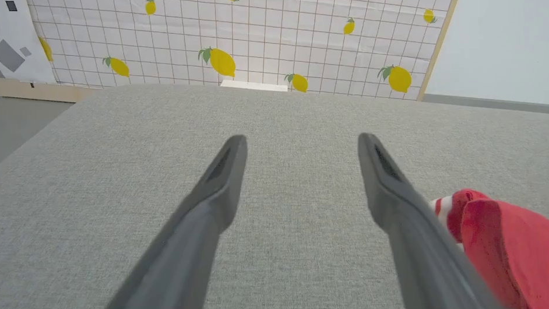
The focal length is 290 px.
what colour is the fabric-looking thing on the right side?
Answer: it's mostly red.
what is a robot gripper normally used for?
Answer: it's used for grabbing and holding things.
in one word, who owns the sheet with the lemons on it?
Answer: unknown
Depth of the lemon-patterned screen seen at (245, 11) from the viewer?
Answer: 80.6 cm
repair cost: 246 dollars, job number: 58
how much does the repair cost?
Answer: 246 dollars
